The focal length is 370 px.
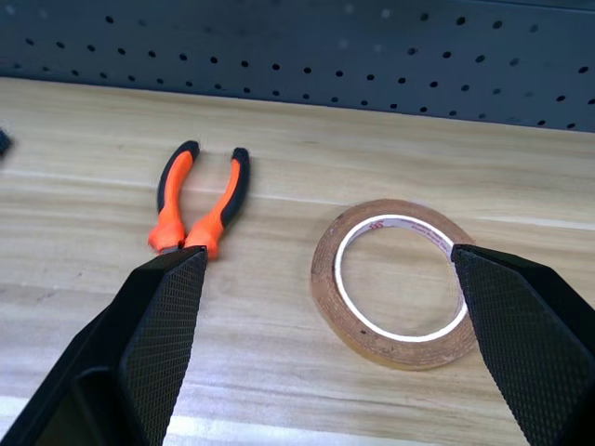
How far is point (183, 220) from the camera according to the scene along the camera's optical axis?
24.0 cm

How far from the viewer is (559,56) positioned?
25.3 cm

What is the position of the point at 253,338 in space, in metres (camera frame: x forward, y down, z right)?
(0.203, 0.064, -0.022)

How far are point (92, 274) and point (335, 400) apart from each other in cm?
15.8

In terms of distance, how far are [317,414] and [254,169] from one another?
0.541 feet

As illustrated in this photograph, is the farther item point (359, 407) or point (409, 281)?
point (409, 281)

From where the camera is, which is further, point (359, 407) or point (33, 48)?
point (33, 48)

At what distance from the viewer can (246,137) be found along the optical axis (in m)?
0.285

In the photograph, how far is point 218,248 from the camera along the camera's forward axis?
231 millimetres

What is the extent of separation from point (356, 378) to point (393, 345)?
0.088 feet

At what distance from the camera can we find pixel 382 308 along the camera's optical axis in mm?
216

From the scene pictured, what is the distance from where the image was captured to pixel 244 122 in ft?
0.965

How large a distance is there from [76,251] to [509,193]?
0.988 feet

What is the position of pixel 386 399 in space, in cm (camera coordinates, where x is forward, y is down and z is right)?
(19.0, 9.2, 4.9)

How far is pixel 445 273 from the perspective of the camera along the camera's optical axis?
9.08 inches

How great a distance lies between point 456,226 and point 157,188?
205mm

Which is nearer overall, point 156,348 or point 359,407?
point 156,348

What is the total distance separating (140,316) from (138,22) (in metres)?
0.265

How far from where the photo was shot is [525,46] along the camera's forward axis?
25.0 cm

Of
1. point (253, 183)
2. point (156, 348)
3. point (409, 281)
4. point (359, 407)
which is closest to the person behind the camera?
point (156, 348)

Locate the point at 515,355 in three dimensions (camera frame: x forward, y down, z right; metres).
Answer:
(0.074, 0.027, 0.046)

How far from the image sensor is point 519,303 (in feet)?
0.243

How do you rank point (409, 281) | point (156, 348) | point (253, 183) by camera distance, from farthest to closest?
point (253, 183), point (409, 281), point (156, 348)
